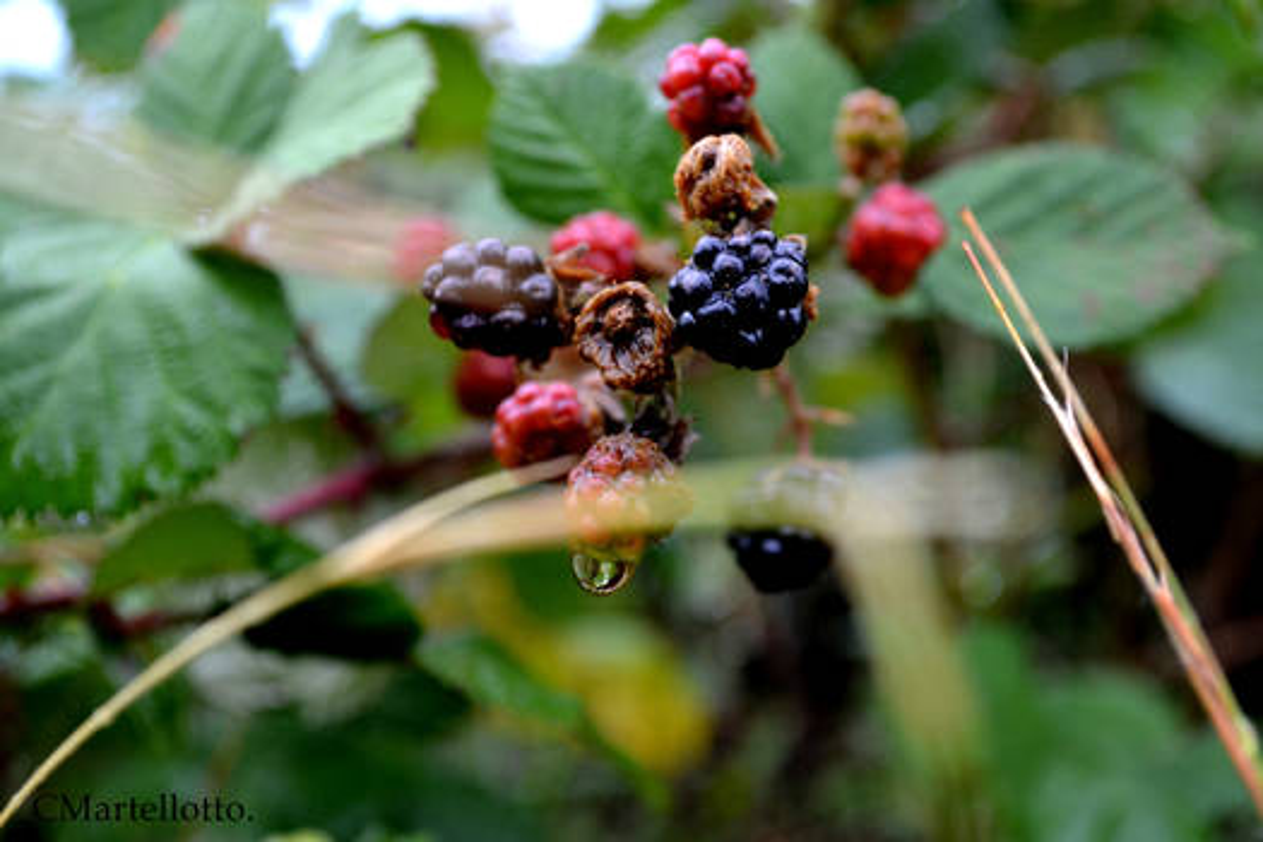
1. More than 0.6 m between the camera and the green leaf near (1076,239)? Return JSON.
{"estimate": false}
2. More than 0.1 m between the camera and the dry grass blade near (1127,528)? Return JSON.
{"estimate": true}
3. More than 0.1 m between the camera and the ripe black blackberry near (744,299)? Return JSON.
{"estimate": true}
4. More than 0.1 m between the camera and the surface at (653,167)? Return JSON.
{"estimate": true}
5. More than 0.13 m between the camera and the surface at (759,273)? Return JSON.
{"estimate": true}
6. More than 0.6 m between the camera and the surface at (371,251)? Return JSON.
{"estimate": false}
